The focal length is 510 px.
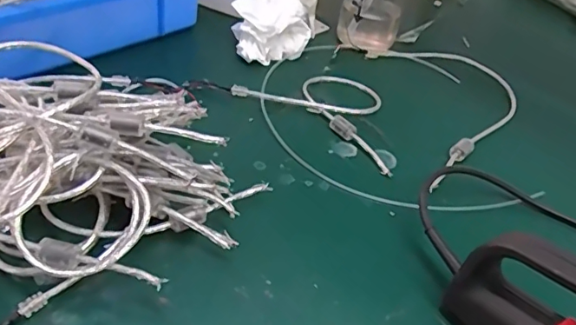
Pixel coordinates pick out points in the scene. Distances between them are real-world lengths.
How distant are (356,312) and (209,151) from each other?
0.640ft

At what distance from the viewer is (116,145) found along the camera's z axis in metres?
0.35

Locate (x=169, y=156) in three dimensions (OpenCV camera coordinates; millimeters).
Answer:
(-90, -4, 386)

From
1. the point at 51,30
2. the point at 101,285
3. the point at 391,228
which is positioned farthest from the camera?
the point at 51,30

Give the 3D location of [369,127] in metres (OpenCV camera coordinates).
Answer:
(0.083, -0.036, 0.524)

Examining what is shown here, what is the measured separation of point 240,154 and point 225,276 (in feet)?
0.43

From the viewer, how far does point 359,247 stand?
411 millimetres

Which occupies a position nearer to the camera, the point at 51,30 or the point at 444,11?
the point at 51,30

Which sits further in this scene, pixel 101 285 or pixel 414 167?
pixel 414 167

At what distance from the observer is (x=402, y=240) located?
0.42m

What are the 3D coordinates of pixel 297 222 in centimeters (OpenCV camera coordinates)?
(0.8, 4.9, 42.2)

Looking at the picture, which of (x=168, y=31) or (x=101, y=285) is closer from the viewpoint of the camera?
(x=101, y=285)

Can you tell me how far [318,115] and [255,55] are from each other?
11.3 centimetres

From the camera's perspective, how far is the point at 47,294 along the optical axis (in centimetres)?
33.2

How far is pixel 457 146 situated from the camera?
19.70 inches

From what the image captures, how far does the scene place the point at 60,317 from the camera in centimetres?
33.7

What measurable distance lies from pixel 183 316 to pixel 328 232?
0.14m

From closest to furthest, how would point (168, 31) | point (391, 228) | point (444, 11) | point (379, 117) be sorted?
1. point (391, 228)
2. point (379, 117)
3. point (168, 31)
4. point (444, 11)

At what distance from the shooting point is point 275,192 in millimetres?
441

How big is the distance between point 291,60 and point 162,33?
15.1 centimetres

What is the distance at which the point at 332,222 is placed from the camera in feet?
1.41

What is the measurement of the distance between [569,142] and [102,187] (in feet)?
1.58

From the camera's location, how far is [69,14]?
48.3 cm
